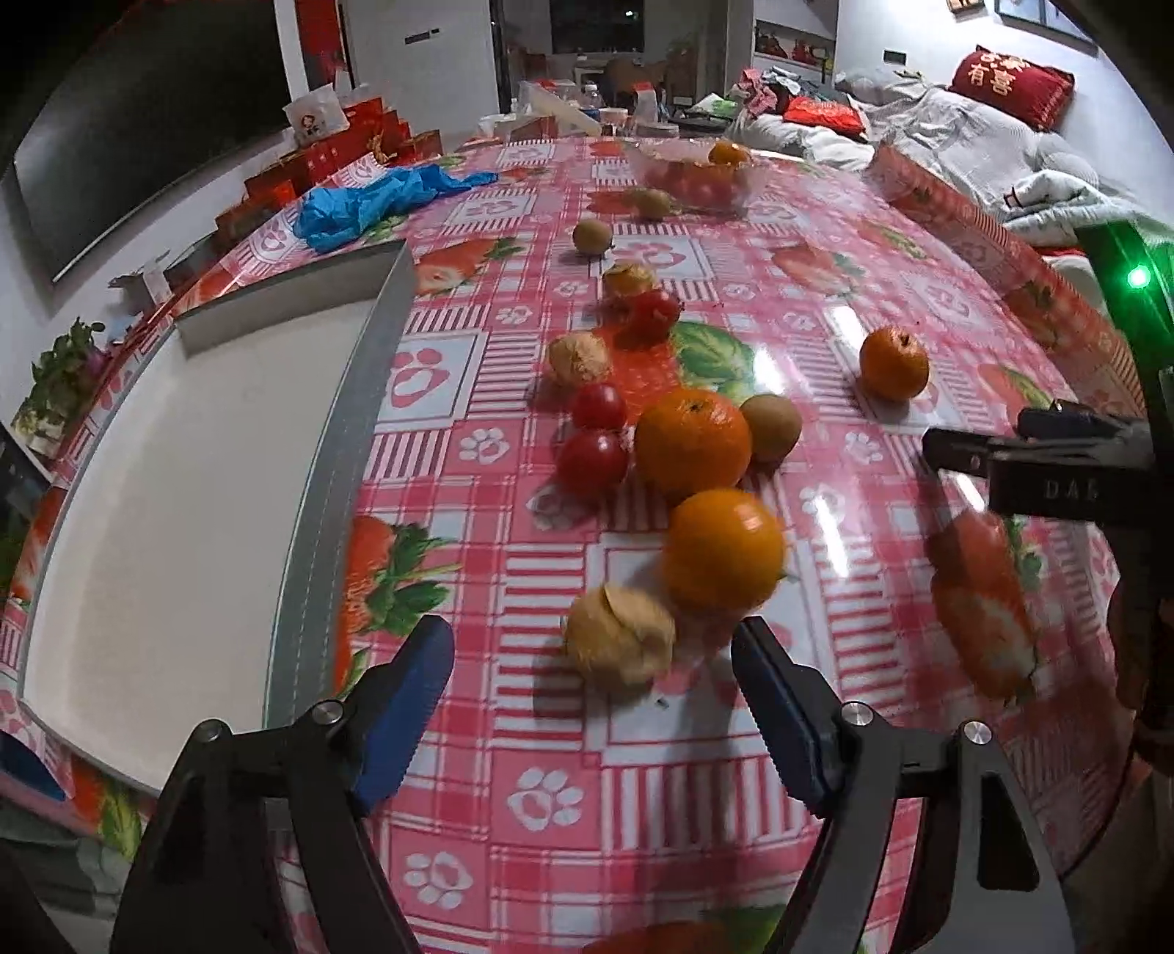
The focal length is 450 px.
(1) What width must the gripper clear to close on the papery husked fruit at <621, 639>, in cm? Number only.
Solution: 2.8
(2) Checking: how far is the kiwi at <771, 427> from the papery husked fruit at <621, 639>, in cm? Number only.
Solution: 9.3
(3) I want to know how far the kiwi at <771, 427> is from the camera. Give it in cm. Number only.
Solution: 15.1
